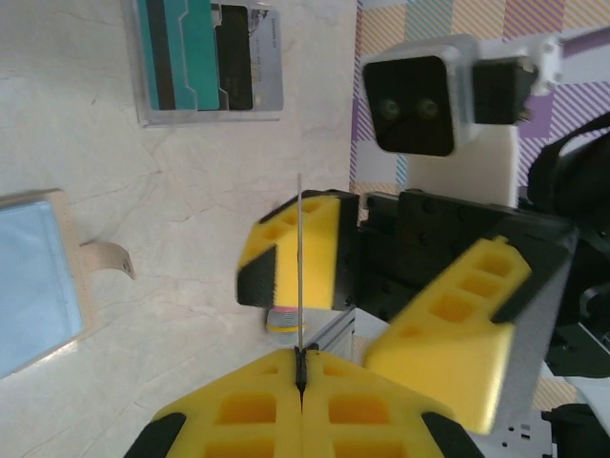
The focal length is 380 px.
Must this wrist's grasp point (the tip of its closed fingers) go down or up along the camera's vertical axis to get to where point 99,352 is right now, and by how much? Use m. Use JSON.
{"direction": "down", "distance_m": 0.060}

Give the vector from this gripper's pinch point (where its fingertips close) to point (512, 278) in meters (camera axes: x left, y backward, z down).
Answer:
(-0.061, -0.015, -0.021)

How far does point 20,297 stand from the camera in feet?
0.737

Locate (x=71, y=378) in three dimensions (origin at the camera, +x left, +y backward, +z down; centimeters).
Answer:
(16.6, -26.9, 10.8)

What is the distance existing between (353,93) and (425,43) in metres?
0.612

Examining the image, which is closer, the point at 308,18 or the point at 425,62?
the point at 425,62

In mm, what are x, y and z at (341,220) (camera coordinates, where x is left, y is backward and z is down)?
(-20, -178, -4)

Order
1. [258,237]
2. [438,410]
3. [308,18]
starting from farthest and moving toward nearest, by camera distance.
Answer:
[308,18], [258,237], [438,410]

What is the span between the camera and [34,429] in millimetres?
250

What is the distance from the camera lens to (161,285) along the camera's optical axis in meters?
0.338

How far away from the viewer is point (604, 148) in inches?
6.75

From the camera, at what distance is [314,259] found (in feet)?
0.556

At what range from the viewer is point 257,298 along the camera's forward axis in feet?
0.492

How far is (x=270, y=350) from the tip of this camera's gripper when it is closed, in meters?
0.457

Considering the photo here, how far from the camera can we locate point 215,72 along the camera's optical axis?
30.8 centimetres

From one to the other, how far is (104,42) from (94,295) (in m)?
0.186

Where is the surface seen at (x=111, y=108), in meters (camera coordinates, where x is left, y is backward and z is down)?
(0.141, -0.278, -0.091)

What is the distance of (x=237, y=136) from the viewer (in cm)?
41.7

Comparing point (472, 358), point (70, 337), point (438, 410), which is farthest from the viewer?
point (70, 337)

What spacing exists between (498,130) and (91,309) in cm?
28.4

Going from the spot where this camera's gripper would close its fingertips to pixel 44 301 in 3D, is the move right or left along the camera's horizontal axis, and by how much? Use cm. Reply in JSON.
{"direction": "left", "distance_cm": 16.4}

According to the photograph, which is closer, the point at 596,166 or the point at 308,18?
the point at 596,166

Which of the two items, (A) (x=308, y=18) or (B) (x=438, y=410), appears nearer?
(B) (x=438, y=410)

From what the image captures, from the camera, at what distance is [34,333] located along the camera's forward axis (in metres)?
0.233

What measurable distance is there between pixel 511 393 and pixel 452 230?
0.226 ft

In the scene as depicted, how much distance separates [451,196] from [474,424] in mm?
97

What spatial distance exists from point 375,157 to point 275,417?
769mm
